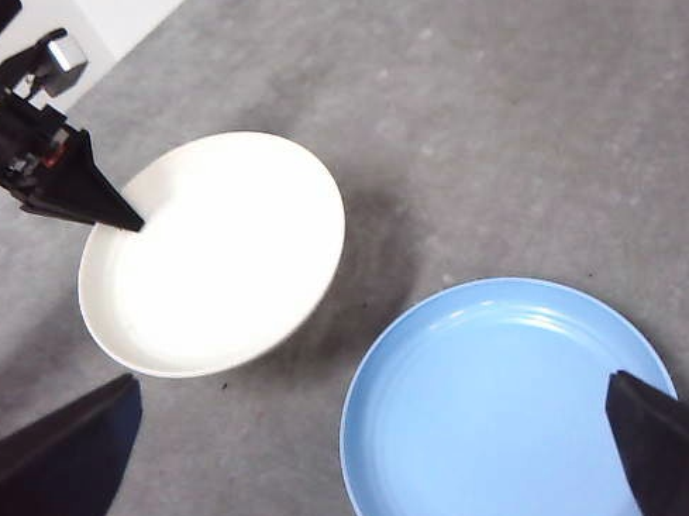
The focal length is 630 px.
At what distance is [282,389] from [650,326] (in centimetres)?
25.4

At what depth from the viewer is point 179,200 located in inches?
19.50

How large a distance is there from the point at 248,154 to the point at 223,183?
3.1cm

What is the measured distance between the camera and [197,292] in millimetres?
463

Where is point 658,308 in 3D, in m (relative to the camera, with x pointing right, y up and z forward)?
(0.204, -0.032, 0.406)

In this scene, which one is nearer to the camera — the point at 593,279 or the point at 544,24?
the point at 593,279

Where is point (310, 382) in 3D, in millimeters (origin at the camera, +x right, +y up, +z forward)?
(-24, -90, 461)

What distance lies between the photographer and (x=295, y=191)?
0.46 metres

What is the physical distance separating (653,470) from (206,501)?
0.38 meters

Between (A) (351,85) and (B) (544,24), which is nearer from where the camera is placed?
(B) (544,24)

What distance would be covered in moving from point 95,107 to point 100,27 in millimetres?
712

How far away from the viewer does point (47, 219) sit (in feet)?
2.27

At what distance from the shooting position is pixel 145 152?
0.71 metres

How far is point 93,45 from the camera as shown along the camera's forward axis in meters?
1.42

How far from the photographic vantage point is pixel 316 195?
0.45m

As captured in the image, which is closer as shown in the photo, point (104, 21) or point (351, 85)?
point (351, 85)

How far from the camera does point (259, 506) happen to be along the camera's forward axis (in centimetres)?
41.9
